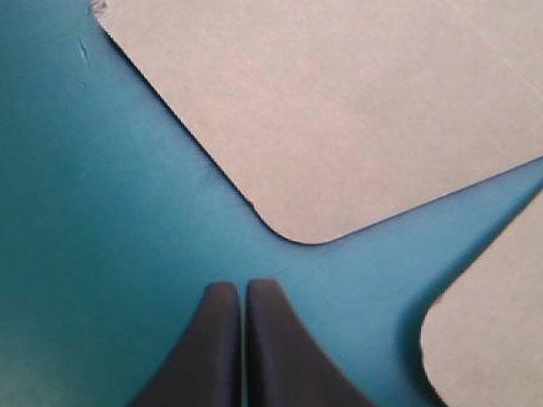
Depth reading at the point at (479, 262)? Use a full sentence.

The range from the camera to the point at (479, 262) is 20.3 cm.

How far off is the point at (479, 262) from the point at (89, 368)? Reply in plain English.

Straight-line distance, the point at (89, 368) to the point at (479, 262): 12.9 cm.

Please determine how far apart the point at (85, 226) and the point at (342, 51) are. Use a full sentence.

Between the point at (85, 226) and the point at (342, 51), the distance is 10.8 cm.

From where this photo was taken, how far away is the point at (136, 87)? Use a full sentence.

The point at (136, 87) has a depth from the camera of 21.1 cm.

How far are the point at (136, 87) and the point at (22, 391) from each other? Use a full sentence.

The point at (136, 87) and the point at (22, 391) are 10.6 cm apart.

Depth reading at the point at (22, 391)? Use a full sentence.

The camera sees the point at (22, 391) at a depth of 19.3 cm.

Estimate how far from the lens the point at (85, 226) is. Use a full sentence.

The depth of the point at (85, 226) is 20.2 cm.

